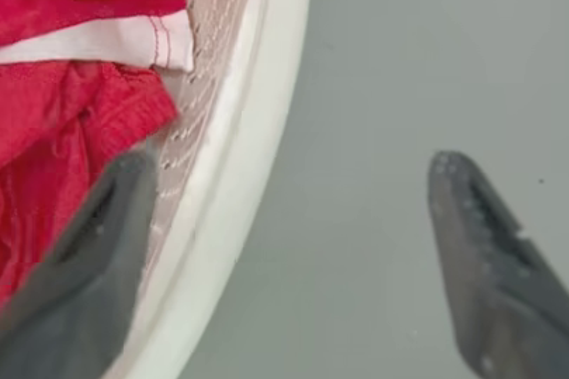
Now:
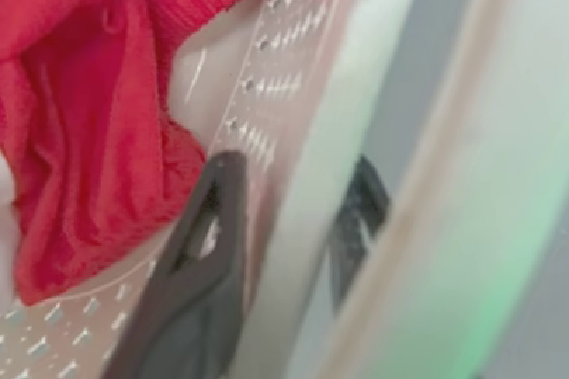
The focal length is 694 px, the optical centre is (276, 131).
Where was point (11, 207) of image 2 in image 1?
out of view
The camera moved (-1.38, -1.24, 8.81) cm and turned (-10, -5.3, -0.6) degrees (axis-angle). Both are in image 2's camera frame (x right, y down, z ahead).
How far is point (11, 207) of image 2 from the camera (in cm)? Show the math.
In image 1: out of view, so can't triangulate
Estimated depth ≈ 19.4 cm
